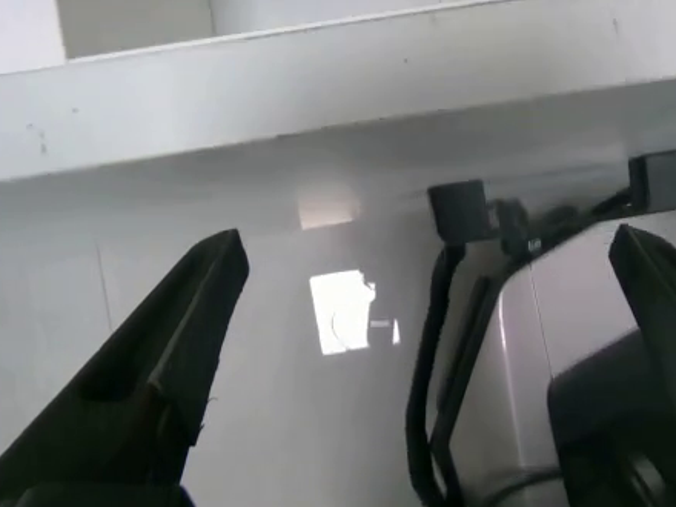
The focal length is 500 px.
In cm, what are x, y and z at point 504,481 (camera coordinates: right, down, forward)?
(14.0, 19.2, 40.2)

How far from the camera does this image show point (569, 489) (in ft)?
1.334

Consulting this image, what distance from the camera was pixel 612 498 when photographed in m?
0.418

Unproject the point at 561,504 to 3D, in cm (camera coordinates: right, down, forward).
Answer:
(18.6, 21.0, 39.3)

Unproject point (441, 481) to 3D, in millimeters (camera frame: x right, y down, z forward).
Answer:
(97, 213, 454)

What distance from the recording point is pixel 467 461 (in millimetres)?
425

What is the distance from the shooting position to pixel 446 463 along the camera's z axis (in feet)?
1.426

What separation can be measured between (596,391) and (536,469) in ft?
0.280

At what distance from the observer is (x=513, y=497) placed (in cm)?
39.5

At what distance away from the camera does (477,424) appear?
42.4 cm

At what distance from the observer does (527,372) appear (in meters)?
0.410

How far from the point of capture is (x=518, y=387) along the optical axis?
0.413 m

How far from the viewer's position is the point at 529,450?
410mm
